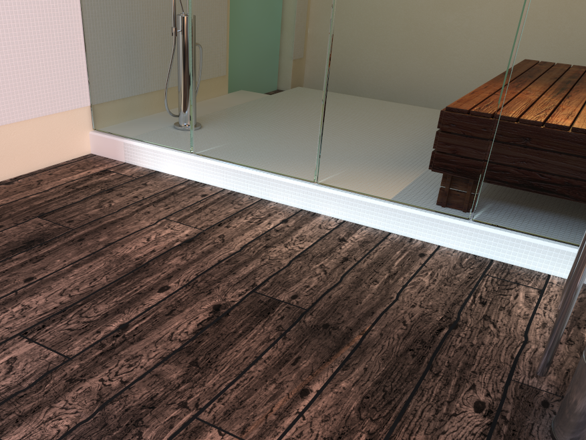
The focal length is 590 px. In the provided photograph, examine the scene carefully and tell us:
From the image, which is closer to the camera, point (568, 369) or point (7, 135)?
point (568, 369)

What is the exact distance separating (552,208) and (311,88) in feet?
3.44

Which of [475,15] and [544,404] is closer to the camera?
[544,404]

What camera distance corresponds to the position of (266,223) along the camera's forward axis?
253 cm

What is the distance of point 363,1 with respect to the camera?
2.26 meters

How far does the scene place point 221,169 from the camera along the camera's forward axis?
112 inches

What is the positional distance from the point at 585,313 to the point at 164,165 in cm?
200

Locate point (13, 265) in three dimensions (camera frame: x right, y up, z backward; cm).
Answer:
(-99, -16, -206)

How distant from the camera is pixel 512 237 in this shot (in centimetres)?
228

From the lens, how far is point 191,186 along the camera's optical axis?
2869mm

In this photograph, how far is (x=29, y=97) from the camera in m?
2.80

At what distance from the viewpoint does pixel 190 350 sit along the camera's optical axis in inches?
66.5

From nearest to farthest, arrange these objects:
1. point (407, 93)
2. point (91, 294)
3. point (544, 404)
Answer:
point (544, 404) → point (91, 294) → point (407, 93)

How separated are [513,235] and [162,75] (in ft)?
5.69

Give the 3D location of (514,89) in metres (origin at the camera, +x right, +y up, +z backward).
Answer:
(0.77, 0.45, -2.11)

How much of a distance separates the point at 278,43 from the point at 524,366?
5.14 ft

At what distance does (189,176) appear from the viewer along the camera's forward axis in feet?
9.69

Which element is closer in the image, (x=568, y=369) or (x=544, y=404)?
(x=544, y=404)

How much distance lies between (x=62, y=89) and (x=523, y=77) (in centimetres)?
214

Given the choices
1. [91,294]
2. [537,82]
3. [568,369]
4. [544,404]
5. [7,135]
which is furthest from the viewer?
[7,135]

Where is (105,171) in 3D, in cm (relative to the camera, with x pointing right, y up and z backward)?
(-95, 25, -299)

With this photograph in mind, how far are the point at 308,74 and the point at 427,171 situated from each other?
2.07 feet

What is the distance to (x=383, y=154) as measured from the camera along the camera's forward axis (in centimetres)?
244
